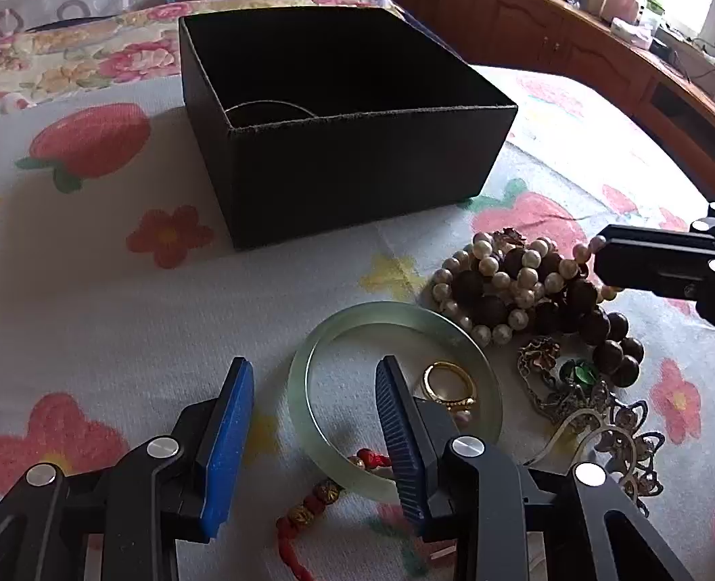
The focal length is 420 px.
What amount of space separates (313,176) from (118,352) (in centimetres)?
9.2

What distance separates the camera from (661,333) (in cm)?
17.9

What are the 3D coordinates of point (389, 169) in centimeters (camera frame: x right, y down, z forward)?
(1.3, -4.7, 15.7)

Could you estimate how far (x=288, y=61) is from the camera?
0.709 feet

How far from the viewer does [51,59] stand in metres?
0.739

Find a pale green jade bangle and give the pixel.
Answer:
[351, 339]

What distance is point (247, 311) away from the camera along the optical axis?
0.144 metres

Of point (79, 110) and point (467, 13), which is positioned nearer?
point (79, 110)

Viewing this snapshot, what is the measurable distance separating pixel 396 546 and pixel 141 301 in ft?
0.392

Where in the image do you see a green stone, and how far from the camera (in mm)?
[574,380], 144 mm

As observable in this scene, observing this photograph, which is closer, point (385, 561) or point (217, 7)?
point (385, 561)

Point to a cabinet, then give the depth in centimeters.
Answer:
(554, 21), 112.2 centimeters

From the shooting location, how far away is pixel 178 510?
0.063 metres

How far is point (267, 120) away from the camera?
205 millimetres

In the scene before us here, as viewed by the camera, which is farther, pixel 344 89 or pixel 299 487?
pixel 344 89

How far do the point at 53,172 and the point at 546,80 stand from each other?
16.91 inches

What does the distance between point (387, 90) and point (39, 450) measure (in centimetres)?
25.0

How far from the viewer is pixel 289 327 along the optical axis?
0.144 meters

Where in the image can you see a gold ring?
(449, 387)

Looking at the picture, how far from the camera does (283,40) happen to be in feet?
0.673

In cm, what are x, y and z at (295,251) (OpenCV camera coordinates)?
(-2.4, -1.6, 16.4)

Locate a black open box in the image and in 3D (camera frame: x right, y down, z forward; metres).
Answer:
(344, 130), at (-0.004, -0.053, 0.131)

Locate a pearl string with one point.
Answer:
(493, 279)
